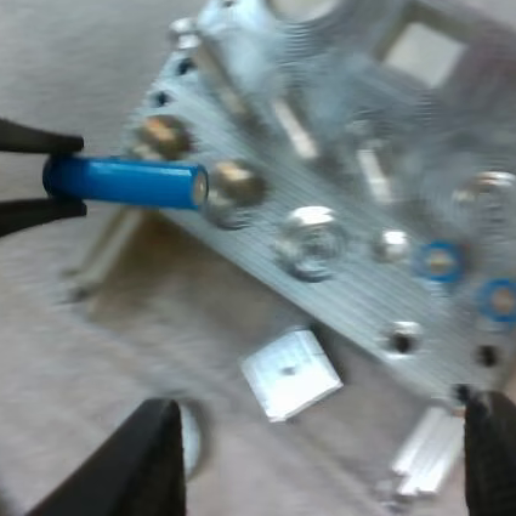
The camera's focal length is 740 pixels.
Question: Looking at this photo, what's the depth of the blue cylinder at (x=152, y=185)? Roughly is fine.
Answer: Approximately 0.28 m.

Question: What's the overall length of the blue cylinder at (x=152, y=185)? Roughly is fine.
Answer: Approximately 0.07 m.

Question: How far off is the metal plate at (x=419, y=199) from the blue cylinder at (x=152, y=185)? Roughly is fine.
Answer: Approximately 0.15 m.

